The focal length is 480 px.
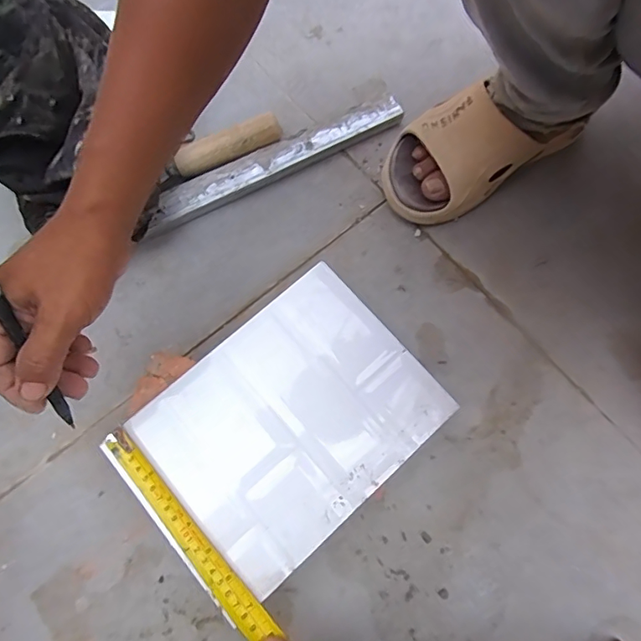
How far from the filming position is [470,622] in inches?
17.06

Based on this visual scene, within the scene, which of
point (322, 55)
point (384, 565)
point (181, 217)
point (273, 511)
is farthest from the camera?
point (322, 55)

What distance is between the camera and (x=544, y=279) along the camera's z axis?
522 mm

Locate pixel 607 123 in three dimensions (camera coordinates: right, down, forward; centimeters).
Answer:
(33.0, -22.7, 55.8)

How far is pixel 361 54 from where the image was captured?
594mm

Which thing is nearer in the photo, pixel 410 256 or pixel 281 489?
pixel 281 489

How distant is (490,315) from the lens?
508 millimetres

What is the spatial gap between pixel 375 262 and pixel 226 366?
19.7 centimetres

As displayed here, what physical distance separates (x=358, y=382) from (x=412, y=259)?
16.4 cm

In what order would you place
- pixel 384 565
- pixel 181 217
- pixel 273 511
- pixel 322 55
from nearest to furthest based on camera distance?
pixel 273 511 < pixel 384 565 < pixel 181 217 < pixel 322 55

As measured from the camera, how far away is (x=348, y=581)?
44.1cm

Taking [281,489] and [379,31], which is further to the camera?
[379,31]

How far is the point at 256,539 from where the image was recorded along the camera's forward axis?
390 millimetres

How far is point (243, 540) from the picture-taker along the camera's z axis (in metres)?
0.389

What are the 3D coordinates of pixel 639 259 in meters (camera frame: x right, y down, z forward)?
(0.344, -0.067, 0.530)

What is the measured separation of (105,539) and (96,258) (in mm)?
284

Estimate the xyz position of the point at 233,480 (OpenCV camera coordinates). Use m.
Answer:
(-0.072, 0.131, 0.402)

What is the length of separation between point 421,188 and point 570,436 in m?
0.282

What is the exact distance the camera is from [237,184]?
0.519 m

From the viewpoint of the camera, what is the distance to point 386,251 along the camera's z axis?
519 millimetres

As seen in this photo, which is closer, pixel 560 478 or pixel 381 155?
pixel 560 478

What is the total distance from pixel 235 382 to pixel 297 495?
0.350 feet

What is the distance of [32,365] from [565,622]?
0.470 m
